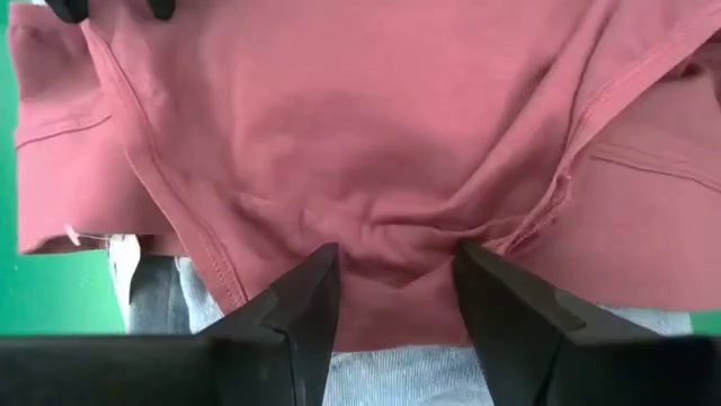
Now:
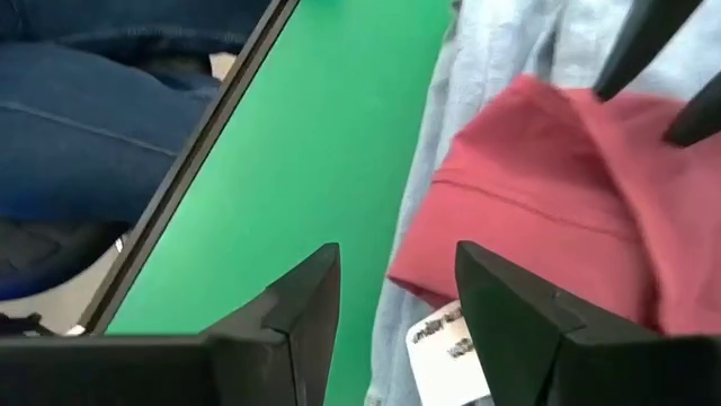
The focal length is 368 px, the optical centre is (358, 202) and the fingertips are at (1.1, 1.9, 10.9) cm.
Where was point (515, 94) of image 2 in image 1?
[15, 28]
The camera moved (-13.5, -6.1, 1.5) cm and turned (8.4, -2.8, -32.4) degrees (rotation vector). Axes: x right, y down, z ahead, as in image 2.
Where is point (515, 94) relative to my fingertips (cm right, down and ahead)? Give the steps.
Same point in image 1: (15, 28)
Lens distortion: small
With the camera's turn undone = (15, 28) rotated by (-8.4, 2.8, 32.4) degrees = (186, -38)
Disparity in x = 186 - 515 = -329 px
Pixels from centre = 186 - 358 = -172 px
Depth = (focal length * move right - pixels from centre * move ahead) / disparity = (368 * (-13.5) - (-172) * 1.5) / (-329) = (-4968 - (-258)) / (-329) = -4710 / (-329) = 14.3 cm
Right of the camera = (x - centre x) * depth / focal length = (515 - 358) * 14.3 / 368 = 6.1 cm
Down from the camera = (y - centre y) * depth / focal length = (94 - 202) * 14.3 / 368 = -4.2 cm
From the fingertips = (right, down, depth) - fingertips = (6.1, -4.2, 14.3) - (1.1, 1.9, 10.9) = (5.0, -6.1, 3.4) cm
If I closed now, would that point be between the fingertips? no
